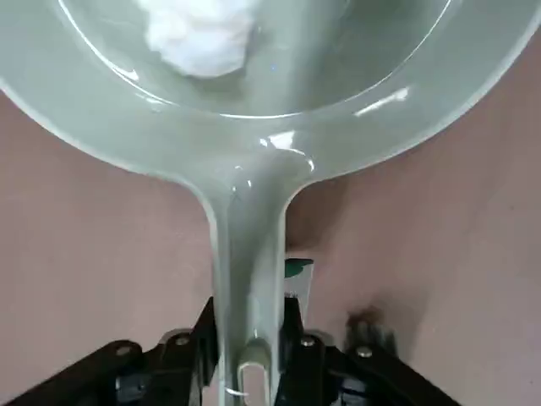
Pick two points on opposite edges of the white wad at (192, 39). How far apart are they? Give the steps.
Real span ~ 5.0 cm
Edges: (145, 39), (248, 39)
Apparent span = 248 - 145 = 103 px
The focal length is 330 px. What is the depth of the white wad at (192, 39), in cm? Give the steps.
Distance from the camera = focal length * real span / apparent span = 330 * 5.0 / 103 = 16.0 cm
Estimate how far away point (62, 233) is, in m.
0.212
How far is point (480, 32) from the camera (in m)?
0.130
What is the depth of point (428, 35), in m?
0.148
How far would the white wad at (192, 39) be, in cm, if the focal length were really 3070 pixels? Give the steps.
Distance from the camera = focal length * real span / apparent span = 3070 * 5.0 / 103 = 149.0 cm
